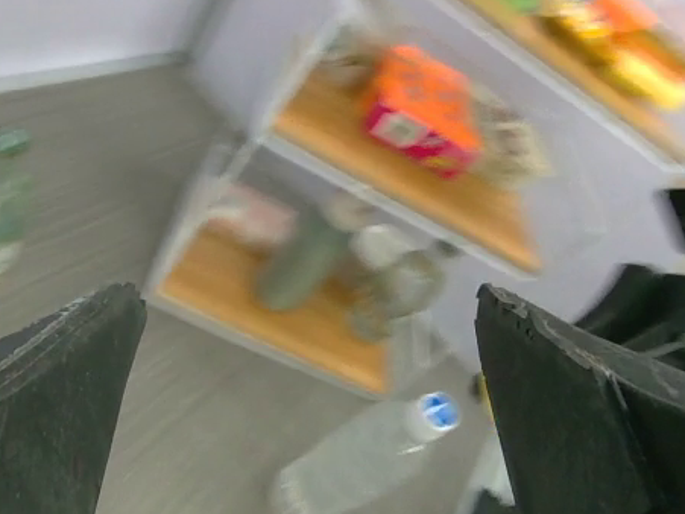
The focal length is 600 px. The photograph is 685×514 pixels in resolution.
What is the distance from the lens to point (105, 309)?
0.418 feet

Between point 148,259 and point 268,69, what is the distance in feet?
1.360

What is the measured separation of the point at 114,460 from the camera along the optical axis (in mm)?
496

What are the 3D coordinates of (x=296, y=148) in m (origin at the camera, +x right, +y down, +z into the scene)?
(-0.038, -0.090, 0.490)

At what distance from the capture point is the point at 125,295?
139 millimetres

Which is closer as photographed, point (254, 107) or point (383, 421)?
point (383, 421)

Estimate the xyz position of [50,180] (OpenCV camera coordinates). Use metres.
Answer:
(-0.314, -0.082, 0.623)

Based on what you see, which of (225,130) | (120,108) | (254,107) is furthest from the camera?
(254,107)

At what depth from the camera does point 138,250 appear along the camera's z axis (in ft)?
2.088

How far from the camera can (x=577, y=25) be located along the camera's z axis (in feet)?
1.542

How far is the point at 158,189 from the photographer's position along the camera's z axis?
0.708 meters

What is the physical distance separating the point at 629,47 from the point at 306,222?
0.357 meters

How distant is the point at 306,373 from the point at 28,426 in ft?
1.932

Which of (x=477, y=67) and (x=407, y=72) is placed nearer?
(x=407, y=72)

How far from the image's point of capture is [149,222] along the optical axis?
0.668m

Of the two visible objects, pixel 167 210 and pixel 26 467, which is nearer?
pixel 26 467

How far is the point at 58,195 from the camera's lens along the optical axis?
61.7 centimetres

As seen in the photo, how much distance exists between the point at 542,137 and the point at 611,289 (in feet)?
1.233

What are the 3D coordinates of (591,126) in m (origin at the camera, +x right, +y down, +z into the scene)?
(0.289, -0.151, 0.696)

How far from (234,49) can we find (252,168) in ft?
0.757

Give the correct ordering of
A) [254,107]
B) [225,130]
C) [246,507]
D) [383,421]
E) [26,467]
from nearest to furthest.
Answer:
[26,467]
[383,421]
[246,507]
[225,130]
[254,107]

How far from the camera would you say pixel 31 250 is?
0.561 metres

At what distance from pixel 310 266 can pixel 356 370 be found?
147 mm
